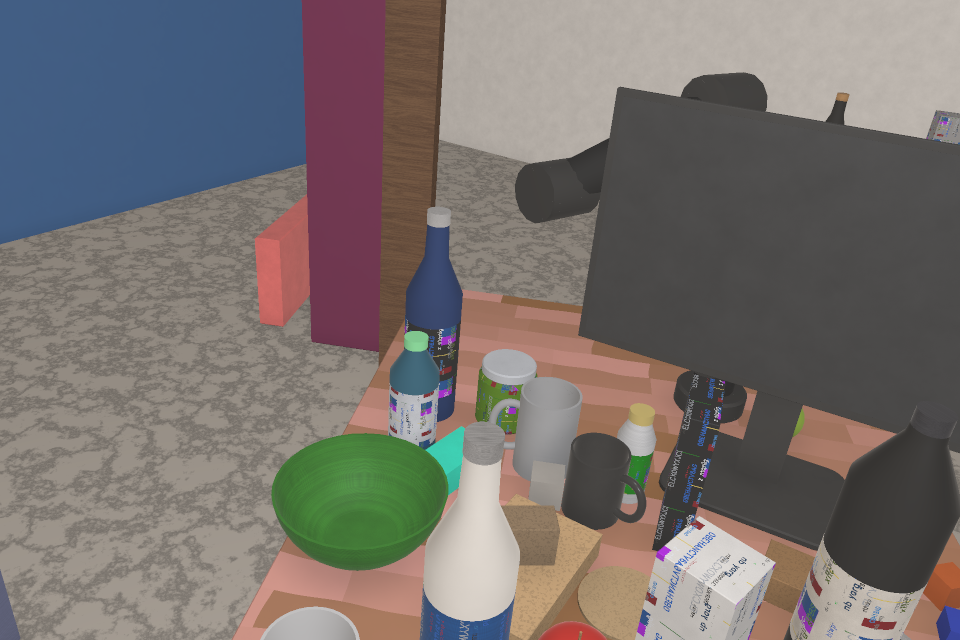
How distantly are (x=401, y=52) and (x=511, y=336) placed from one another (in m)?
0.949

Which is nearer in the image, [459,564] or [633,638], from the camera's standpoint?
[459,564]

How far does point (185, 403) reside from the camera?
84.56 inches

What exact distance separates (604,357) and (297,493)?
598 millimetres

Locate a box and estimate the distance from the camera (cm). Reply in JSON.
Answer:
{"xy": [534, 532], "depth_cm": 77.8}

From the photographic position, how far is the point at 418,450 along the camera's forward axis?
89.7 centimetres

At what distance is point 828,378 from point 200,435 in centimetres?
163.3

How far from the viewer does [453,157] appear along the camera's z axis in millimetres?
4560

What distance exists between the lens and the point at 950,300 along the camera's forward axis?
2.638ft

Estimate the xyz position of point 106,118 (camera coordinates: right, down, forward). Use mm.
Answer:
(-1561, -842, 3176)

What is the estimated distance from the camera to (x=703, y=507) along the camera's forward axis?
952mm

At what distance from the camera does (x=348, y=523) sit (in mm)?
877

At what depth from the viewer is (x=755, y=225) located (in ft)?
2.852

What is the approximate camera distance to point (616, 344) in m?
1.014

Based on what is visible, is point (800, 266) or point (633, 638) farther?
point (800, 266)

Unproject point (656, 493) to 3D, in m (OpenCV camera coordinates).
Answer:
(0.226, 0.222, 0.974)

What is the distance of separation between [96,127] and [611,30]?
2.551 metres

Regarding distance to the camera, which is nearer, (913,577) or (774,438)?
(913,577)
